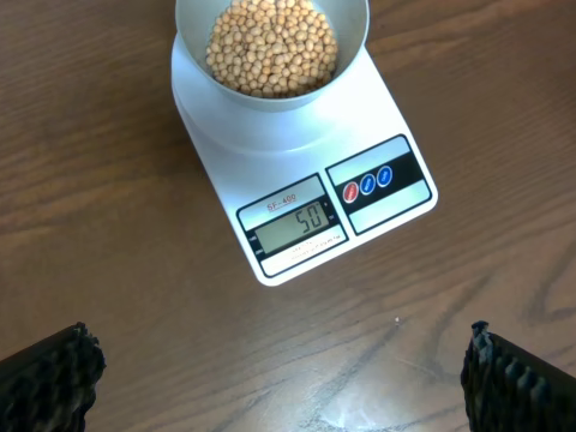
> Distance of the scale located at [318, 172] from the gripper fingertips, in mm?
about 206 mm
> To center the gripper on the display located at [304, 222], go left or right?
right
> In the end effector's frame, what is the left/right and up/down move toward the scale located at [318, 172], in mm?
25 mm right and 25 mm down
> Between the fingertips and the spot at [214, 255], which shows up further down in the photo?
the fingertips
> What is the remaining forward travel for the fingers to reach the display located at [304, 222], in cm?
about 18.4 cm
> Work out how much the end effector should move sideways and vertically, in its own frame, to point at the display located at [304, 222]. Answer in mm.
14 mm right and 57 mm down
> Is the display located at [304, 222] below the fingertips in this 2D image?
no
